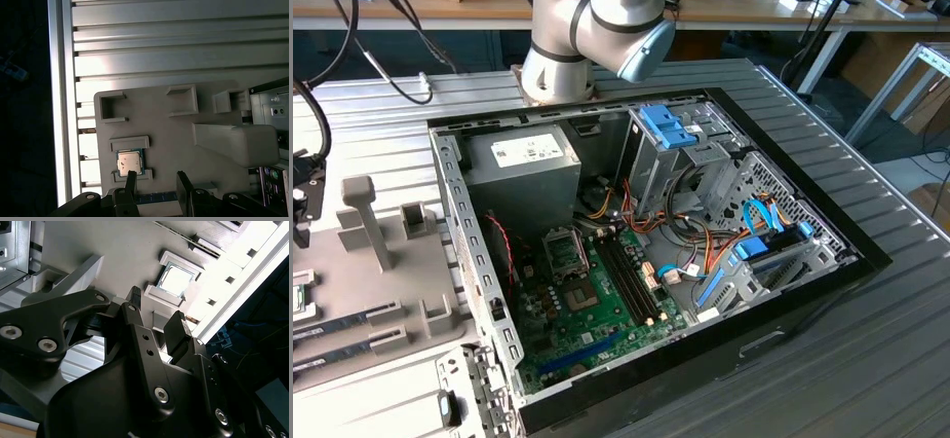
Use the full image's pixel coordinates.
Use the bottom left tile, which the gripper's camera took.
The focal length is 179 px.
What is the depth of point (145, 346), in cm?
8.7
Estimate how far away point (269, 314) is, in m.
1.17
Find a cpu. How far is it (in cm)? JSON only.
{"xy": [176, 279], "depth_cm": 23.2}
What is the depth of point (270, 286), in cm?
106.0
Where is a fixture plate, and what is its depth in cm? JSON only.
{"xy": [113, 247], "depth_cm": 22.5}
